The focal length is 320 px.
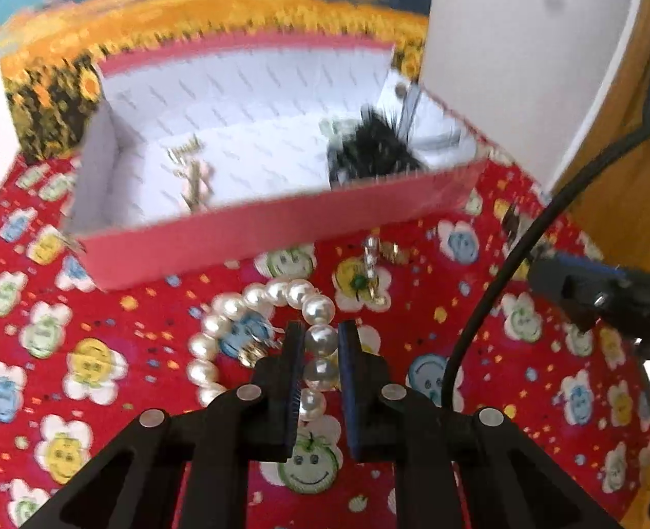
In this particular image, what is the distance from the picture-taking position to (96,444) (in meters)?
0.107

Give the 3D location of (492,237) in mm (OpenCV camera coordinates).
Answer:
(133, -20, 226)

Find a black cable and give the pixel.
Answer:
[481, 308]

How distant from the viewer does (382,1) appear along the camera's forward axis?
0.869 ft

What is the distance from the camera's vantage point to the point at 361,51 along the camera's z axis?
0.824ft

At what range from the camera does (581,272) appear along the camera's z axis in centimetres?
10.7

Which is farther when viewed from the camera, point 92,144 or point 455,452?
point 92,144

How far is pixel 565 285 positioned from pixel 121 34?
0.378 meters

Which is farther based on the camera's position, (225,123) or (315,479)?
(225,123)

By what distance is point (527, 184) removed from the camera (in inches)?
11.24

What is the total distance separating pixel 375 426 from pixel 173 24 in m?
0.333

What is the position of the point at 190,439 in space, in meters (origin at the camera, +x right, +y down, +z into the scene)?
(-0.034, 0.045, 0.067)

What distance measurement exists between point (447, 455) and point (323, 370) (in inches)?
2.74

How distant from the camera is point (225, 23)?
0.229 metres

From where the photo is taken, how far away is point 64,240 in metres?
0.118

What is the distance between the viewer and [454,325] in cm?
17.7

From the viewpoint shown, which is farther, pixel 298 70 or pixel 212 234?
pixel 298 70

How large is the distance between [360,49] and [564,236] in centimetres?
26.6
